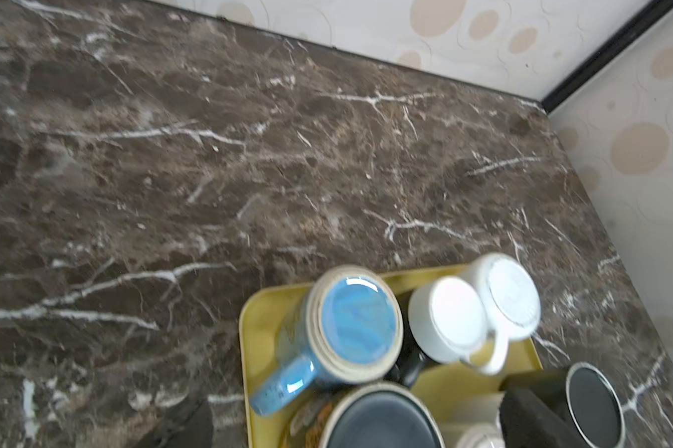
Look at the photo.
1. Viewing the camera frame through a mirror by mistake, on which side of the gripper would the white mug at [502, 282] seem to be, left or right?
A) right
B) left
B)
2. If this photo were cropped to just its left half, would most of the yellow tray at [445, 384] survive the crop?
A) no
B) yes
A)
